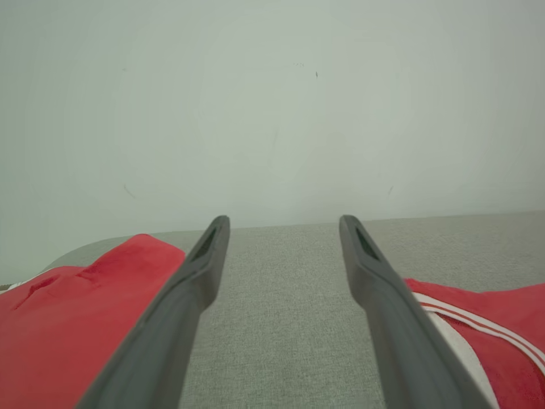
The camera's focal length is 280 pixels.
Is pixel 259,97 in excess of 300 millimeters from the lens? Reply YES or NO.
YES
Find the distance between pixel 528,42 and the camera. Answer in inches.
20.0
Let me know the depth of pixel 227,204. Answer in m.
0.590
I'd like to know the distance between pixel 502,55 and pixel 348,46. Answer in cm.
31.8
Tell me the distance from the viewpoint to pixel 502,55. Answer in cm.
51.5
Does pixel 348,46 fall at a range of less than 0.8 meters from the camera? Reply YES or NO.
YES
